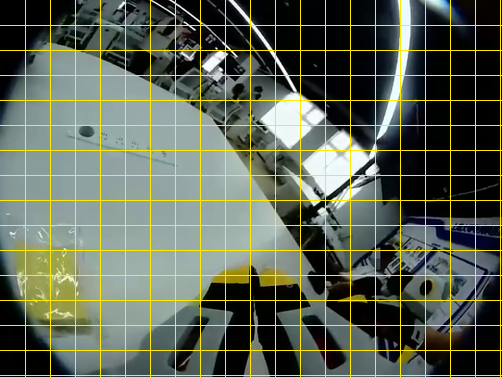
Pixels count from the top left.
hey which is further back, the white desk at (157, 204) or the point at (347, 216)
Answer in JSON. {"result": "point at (347, 216)"}
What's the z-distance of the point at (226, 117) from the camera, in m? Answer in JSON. {"result_m": 2.88}
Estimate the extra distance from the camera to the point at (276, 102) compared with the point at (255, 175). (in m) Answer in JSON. {"result_m": 1.50}
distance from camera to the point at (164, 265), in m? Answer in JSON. {"result_m": 0.20}
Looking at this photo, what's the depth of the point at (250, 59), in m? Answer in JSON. {"result_m": 4.87}
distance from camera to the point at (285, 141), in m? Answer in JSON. {"result_m": 5.02}
